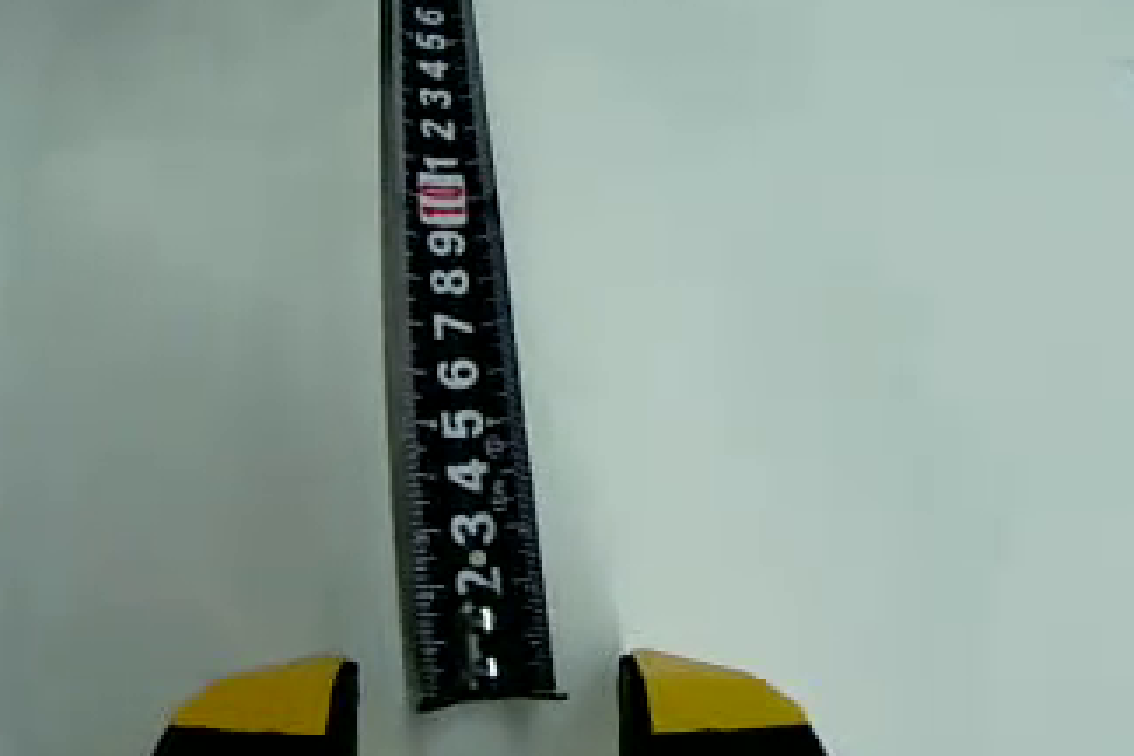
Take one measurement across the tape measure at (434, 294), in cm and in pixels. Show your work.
Actual span ≈ 2.3 cm
Opposite edges: (391, 299), (506, 287)
Span in the image = √((506 - 391)² + (299 - 287)²) = 116 px
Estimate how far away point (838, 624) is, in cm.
13.5
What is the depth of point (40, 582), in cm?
13.1
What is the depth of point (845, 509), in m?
0.145
